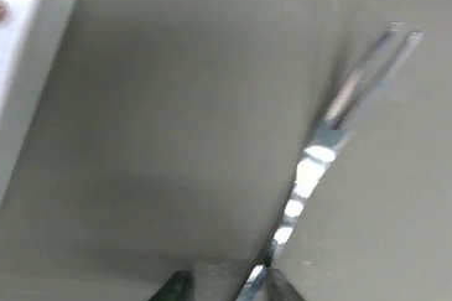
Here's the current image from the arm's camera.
Prompt: is the utensil @ x=332, y=131 more right than the gripper fingers
Return a boolean.
Response: True

Prompt: How far forward is the utensil @ x=332, y=131, measured from the fingertips along where the gripper points? Answer in inches.
Response: 0.9 inches.

